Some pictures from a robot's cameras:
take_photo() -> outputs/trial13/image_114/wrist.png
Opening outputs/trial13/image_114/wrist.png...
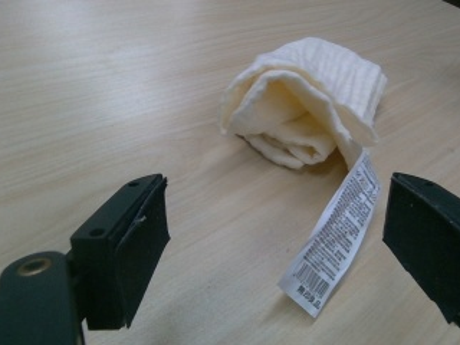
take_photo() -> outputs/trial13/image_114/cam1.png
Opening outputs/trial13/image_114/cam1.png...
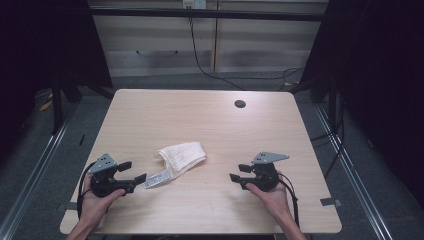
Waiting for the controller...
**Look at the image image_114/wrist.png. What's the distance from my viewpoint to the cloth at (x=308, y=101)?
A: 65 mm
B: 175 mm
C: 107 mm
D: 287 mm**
B

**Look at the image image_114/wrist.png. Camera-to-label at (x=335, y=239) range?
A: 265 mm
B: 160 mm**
B

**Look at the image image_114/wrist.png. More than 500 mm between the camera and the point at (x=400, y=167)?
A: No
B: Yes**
A

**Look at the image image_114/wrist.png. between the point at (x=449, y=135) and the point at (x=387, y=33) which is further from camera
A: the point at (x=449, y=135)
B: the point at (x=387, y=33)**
B

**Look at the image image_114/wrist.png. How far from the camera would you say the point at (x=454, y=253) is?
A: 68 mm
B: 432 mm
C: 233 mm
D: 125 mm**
A

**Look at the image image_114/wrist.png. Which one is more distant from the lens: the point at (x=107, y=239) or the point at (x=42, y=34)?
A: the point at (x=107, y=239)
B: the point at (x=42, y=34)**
B

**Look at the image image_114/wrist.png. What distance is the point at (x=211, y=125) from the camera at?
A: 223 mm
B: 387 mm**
A

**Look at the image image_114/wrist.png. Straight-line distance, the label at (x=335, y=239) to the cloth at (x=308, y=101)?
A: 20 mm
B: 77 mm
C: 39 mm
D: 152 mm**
B

